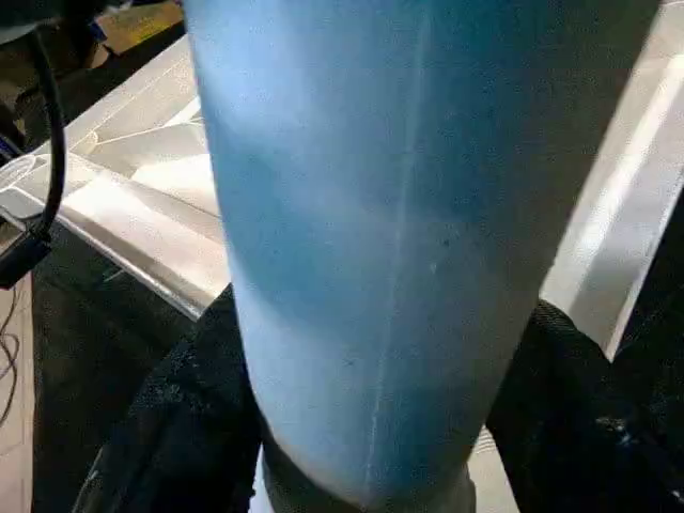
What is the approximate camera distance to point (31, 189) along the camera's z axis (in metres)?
0.400

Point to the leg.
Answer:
(407, 214)
